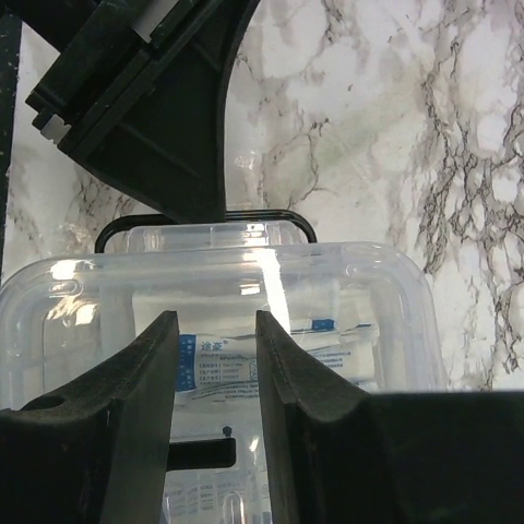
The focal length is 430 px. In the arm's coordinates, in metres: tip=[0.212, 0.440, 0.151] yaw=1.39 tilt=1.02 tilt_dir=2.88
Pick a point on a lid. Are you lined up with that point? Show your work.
Lid: pixel (211, 278)
Where the gripper would land if it went straight down: (214, 321)
Error right in the picture ≈ -0.001 m
Error up in the picture ≈ 0.016 m
Picture right, in the arm's axes = (cos(yaw), sin(yaw)) = (cos(1.39), sin(1.39)) = (0.180, 0.984)
Picture up, in the arm's axes = (-sin(yaw), cos(yaw)) = (-0.984, 0.180)
Move = error right × picture right + error up × picture up = -0.001 × (0.180, 0.984) + 0.016 × (-0.984, 0.180) = (-0.016, 0.002) m
Goal = tip + move = (0.212, 0.440) + (-0.016, 0.002) = (0.196, 0.442) m
Distance to move = √((-0.016)² + 0.002²) = 0.016 m
Lined up (within 0.02 m)? 0.016 < 0.02, so yes
